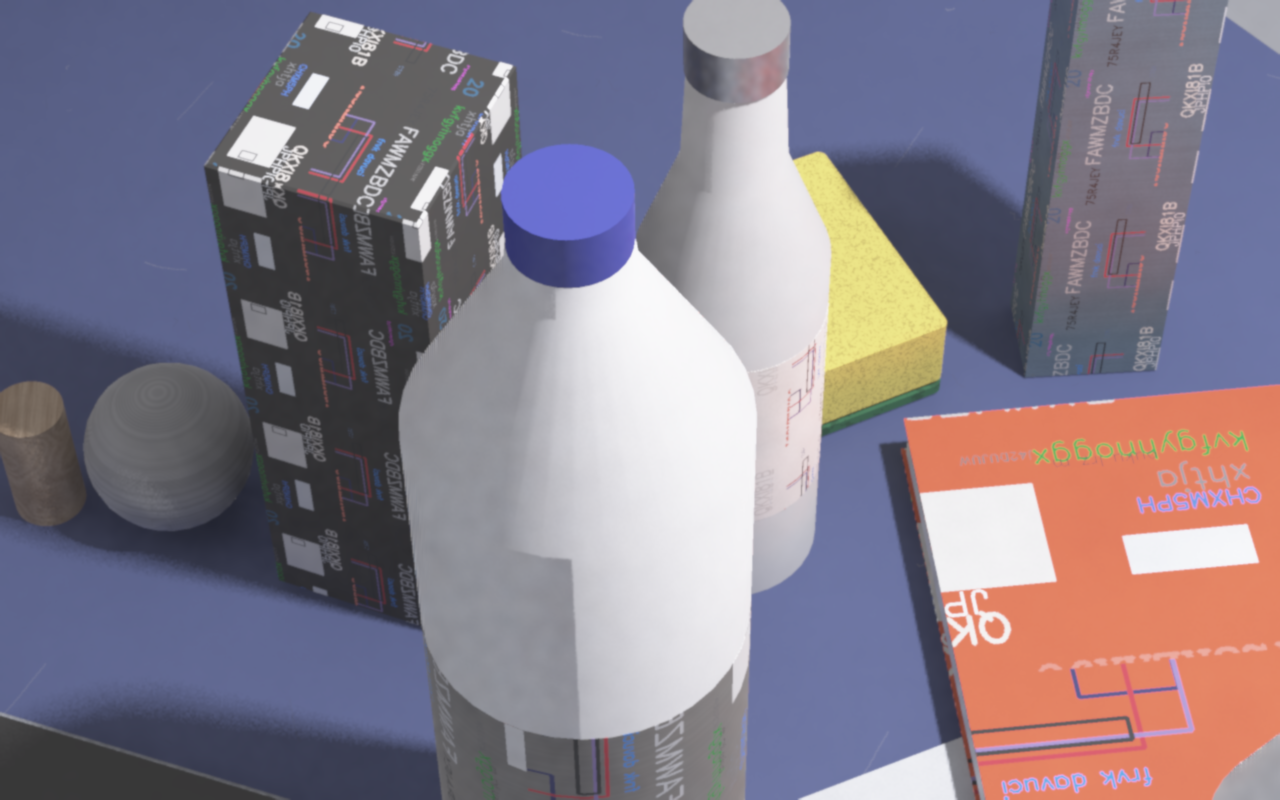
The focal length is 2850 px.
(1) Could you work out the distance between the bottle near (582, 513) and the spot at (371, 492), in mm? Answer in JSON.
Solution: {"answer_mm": 241}
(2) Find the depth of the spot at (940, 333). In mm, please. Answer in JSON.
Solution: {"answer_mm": 985}
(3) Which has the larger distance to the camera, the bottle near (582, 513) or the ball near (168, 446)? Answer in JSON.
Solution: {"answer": "ball"}
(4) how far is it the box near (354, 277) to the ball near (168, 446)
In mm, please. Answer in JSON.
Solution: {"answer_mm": 144}
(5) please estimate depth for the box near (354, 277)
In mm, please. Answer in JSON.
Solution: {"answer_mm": 821}
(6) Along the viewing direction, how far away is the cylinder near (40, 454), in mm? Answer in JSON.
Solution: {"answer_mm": 948}
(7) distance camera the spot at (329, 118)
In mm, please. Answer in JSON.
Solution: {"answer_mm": 820}
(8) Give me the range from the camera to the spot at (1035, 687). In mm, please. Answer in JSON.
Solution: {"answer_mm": 907}
